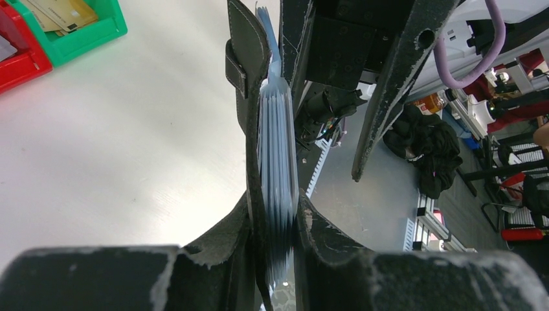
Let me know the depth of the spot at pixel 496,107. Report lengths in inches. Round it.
51 in

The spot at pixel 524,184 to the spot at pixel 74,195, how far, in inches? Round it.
179 in

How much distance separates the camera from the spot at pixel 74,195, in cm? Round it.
35 cm

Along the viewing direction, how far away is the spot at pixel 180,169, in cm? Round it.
44 cm

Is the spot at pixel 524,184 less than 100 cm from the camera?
no

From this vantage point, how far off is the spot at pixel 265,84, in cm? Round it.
12 cm

